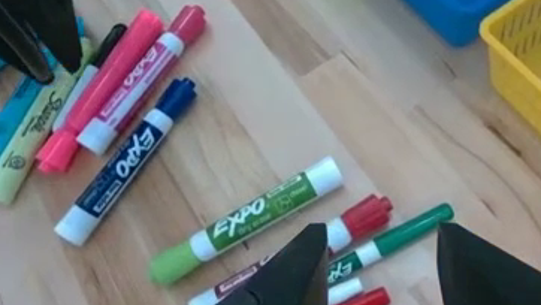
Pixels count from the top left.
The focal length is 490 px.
[request] Suppose the picture is rotated 360 degrees. Which side of the gripper would the blue marker at <114, 178> then be on, left or right?
[reply] left
[request] On which side should I place a label so it sits over the blue marker at <114, 178>, left or right?
[reply] left
[request] To tow the pink marker at <187, 27> farther from the green marker at <316, 181>, which way should the robot drag it, right or left?
[reply] left
[request] If a robot that mixes up left and right were told to grab the one on the left in this view, which of the green marker at <316, 181> or the pink marker at <187, 27> would it grab?
[reply] the green marker
